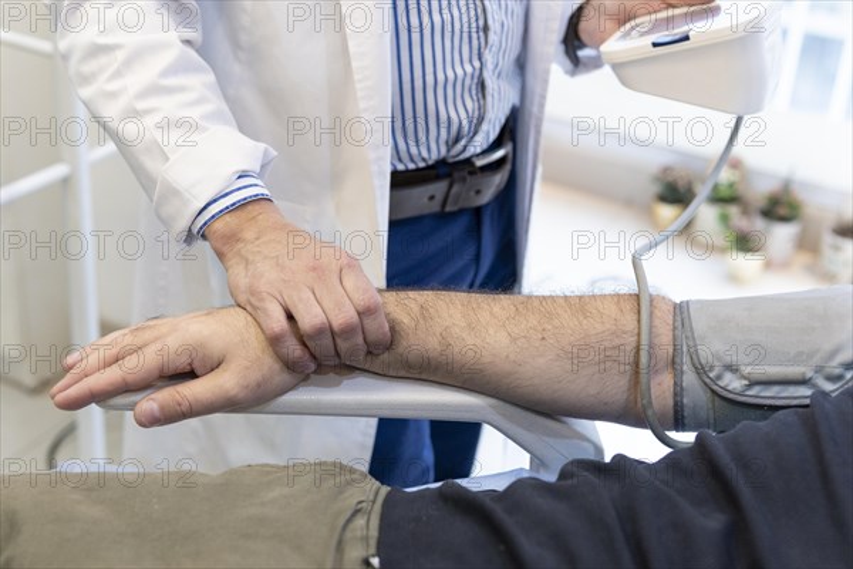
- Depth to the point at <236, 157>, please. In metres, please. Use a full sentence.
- The scene depth at the point at <236, 157> is 1.180 m.
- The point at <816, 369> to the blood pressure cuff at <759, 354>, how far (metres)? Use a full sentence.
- The distance from the point at <816, 369> to the blood pressure cuff at <759, 354> is 0.042 m.
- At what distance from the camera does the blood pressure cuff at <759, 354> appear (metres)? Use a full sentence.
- In camera coordinates, the blood pressure cuff at <759, 354> has a depth of 1.136 m.
